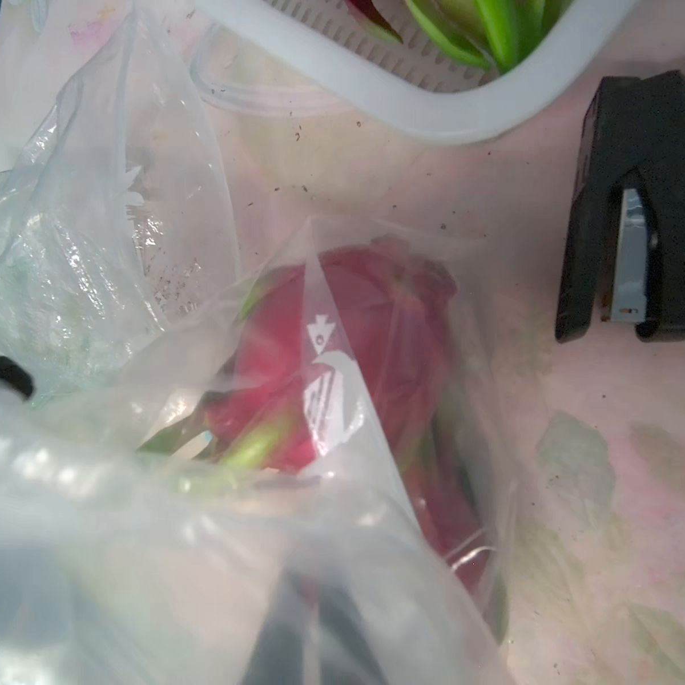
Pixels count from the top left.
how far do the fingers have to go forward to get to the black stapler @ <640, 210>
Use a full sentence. Along the tool axis, the black stapler @ <640, 210> sits beyond the tool tip by 10.5 cm.
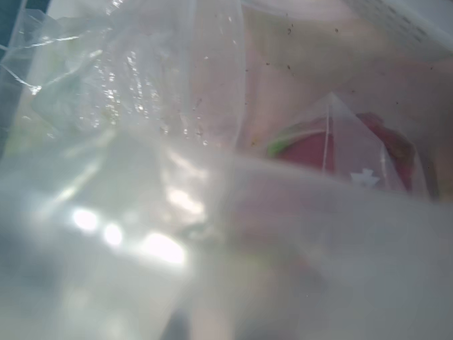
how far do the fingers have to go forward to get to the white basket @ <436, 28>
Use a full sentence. Along the tool axis, the white basket @ <436, 28> sits beyond the tool tip by 5.7 cm.
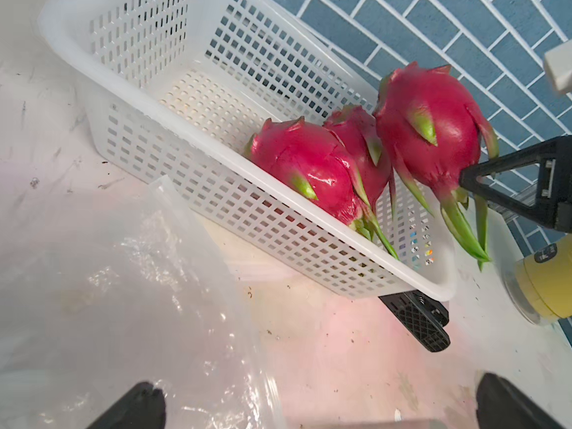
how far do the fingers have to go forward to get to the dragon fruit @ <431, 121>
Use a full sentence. Along the tool axis, the dragon fruit @ <431, 121> sits beyond the tool tip by 19.6 cm.
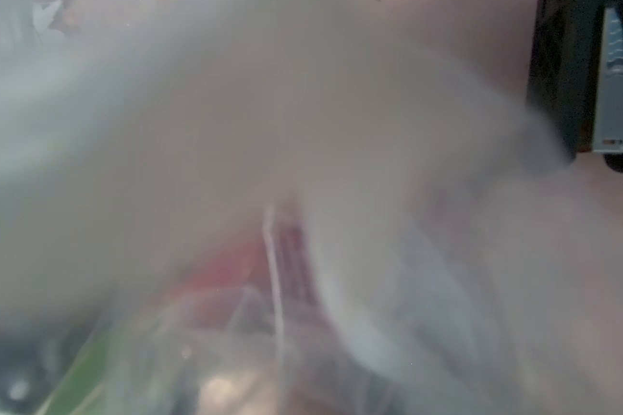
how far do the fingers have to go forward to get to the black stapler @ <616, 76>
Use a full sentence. Along the tool axis, the black stapler @ <616, 76> sits beyond the tool tip by 6.7 cm.
